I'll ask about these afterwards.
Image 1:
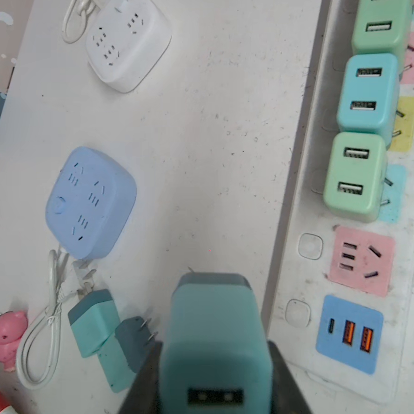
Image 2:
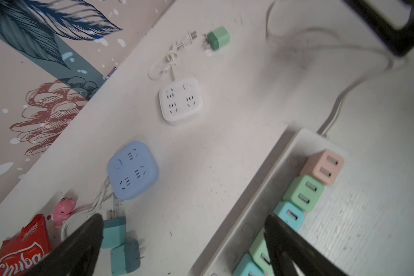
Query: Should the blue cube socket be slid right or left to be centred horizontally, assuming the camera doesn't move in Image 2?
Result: right
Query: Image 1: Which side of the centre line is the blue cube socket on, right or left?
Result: right
